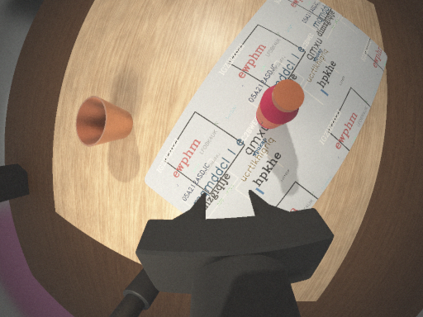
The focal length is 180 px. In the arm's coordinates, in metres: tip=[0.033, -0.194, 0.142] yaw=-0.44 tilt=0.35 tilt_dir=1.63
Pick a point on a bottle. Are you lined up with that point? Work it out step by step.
Bottle: pixel (283, 100)
Where the gripper would land: (235, 168)
Offset right in the picture ≈ 0.055 m
Offset up in the picture ≈ 0.080 m
Picture right, in the arm's axes = (cos(yaw), sin(yaw)) = (cos(-0.44), sin(-0.44)) = (0.905, -0.426)
Picture up, in the arm's axes = (-sin(yaw), cos(yaw)) = (0.426, 0.905)
Move = offset right × picture right + offset up × picture up = 0.055 × (0.905, -0.426) + 0.080 × (0.426, 0.905) = (0.084, 0.049) m
Target = tip + move = (0.033, -0.194) + (0.084, 0.049) = (0.117, -0.145) m
Distance to move = √(0.084² + 0.049²) = 0.097 m
Lined up (within 0.02 m)? 0.097 ≥ 0.02, so no
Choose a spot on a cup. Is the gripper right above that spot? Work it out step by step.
Cup: pixel (96, 120)
Where the gripper would land: (235, 168)
Offset right in the picture ≈ -0.261 m
Offset up in the picture ≈ 0.105 m
Picture right, in the arm's axes = (cos(yaw), sin(yaw)) = (cos(-0.44), sin(-0.44)) = (0.905, -0.426)
Picture up, in the arm's axes = (-sin(yaw), cos(yaw)) = (0.426, 0.905)
Move = offset right × picture right + offset up × picture up = -0.261 × (0.905, -0.426) + 0.105 × (0.426, 0.905) = (-0.191, 0.206) m
Target = tip + move = (0.033, -0.194) + (-0.191, 0.206) = (-0.158, 0.012) m
Distance to move = √((-0.191)² + 0.206²) = 0.281 m
Lined up (within 0.02 m)? 0.281 ≥ 0.02, so no
